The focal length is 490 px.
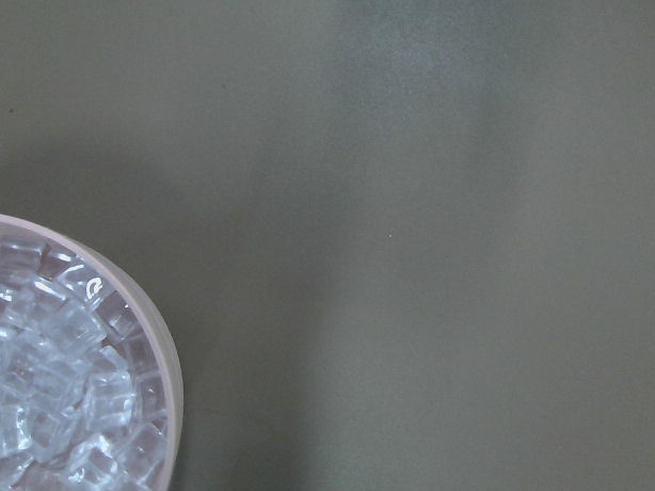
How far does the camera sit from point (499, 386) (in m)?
0.321

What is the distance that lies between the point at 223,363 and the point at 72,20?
0.249m

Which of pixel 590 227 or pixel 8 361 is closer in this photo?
pixel 8 361

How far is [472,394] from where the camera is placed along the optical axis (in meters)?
0.321

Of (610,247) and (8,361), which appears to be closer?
(8,361)

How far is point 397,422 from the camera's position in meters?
0.322

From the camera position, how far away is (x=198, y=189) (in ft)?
1.066

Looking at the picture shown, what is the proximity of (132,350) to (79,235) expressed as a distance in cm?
10.2

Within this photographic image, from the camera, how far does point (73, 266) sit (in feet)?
0.807

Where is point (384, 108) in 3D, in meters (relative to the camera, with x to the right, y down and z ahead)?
(0.037, -0.090, 0.322)

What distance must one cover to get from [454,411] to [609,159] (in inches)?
7.55

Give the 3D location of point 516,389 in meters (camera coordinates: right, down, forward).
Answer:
(0.123, 0.093, 0.321)

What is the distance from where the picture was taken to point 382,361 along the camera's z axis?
32.2 cm

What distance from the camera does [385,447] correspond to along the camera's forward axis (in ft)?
1.057

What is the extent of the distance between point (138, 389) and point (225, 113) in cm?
17.8

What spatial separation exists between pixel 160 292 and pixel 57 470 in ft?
0.375

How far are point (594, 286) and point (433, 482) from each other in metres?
0.165

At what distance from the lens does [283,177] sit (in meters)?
0.324

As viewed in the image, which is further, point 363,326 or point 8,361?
point 363,326

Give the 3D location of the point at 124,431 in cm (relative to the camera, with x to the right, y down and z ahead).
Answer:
(-11.1, 10.2, 26.9)

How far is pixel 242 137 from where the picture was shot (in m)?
0.324
